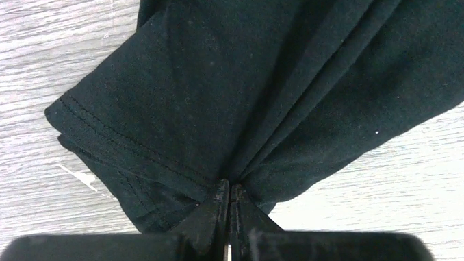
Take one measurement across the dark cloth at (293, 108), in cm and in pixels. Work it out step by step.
True span: about 18.1 cm
Opposite edges: (46, 108), (449, 108)
Span in the image = 449 - 46 = 403 px
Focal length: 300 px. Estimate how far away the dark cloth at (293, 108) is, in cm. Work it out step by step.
Depth = focal length * true span / span in the image = 300 * 18.1 / 403 = 13.5 cm
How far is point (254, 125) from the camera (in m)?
0.137
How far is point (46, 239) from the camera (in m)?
0.034
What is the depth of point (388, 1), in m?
0.111
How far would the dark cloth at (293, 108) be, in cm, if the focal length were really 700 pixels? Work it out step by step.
Depth = focal length * true span / span in the image = 700 * 18.1 / 403 = 31.4 cm
